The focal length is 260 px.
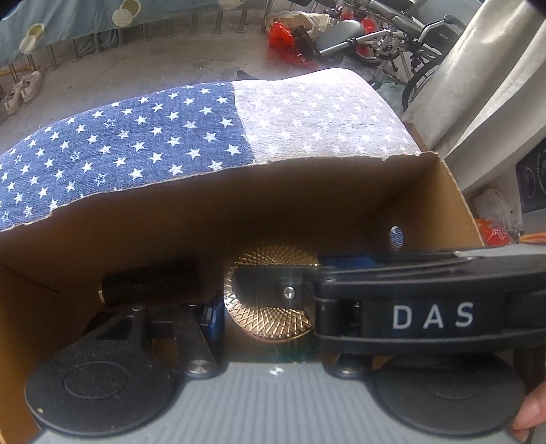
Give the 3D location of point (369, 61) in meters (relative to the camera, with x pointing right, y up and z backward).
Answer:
(0.605, 1.107, -1.258)

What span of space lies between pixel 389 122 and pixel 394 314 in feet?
1.179

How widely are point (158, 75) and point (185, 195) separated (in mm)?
1193

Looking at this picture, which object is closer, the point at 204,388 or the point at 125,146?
the point at 204,388

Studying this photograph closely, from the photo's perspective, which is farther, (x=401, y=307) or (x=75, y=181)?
(x=75, y=181)

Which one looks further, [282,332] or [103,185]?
[103,185]

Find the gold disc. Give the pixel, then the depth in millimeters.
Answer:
(270, 318), 117 millimeters

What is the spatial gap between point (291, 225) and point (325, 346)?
123mm

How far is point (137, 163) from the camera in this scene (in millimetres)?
214

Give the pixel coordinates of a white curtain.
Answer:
(495, 85)

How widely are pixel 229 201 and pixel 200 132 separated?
0.511 feet

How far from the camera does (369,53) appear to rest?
126.5cm

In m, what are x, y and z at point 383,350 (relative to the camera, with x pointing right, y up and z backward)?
(0.030, -0.032, -0.061)

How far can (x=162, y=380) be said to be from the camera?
0.173 ft

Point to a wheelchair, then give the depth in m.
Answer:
(410, 44), 0.754 m

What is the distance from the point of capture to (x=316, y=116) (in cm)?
29.5

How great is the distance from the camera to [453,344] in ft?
0.161

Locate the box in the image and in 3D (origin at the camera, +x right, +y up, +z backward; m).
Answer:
(205,212), at (-0.036, 0.012, -0.129)

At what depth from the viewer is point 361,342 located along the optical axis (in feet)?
0.213

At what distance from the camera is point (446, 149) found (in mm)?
860

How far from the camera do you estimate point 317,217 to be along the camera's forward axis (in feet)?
0.625

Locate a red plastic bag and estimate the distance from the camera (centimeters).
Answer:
(283, 38), 99.0 centimeters
